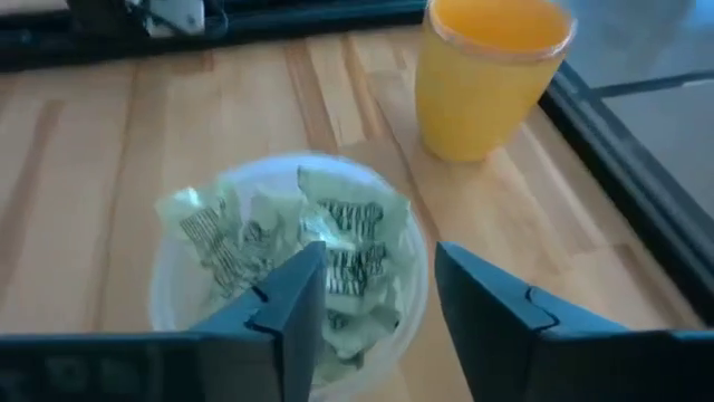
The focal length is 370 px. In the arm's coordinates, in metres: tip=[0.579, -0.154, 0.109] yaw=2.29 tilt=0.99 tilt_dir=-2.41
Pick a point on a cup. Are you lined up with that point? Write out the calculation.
Cup: pixel (472, 104)
Where the gripper would land if lowered vertically: (384, 303)
Error right in the picture ≈ 0.060 m
Error up in the picture ≈ 0.128 m
Picture right, in the arm's axes = (cos(yaw), sin(yaw)) = (cos(2.29), sin(2.29)) = (-0.659, 0.752)
Picture up, in the arm's axes = (-sin(yaw), cos(yaw)) = (-0.752, -0.659)
Move = error right × picture right + error up × picture up = 0.060 × (-0.659, 0.752) + 0.128 × (-0.752, -0.659) = (-0.136, -0.039) m
New position = tip + move = (0.579, -0.154) + (-0.136, -0.039) = (0.443, -0.193) m
Length of the move = √((-0.136)² + (-0.039)²) = 0.141 m
Lined up (within 0.02 m)? 0.141 ≥ 0.02, so no
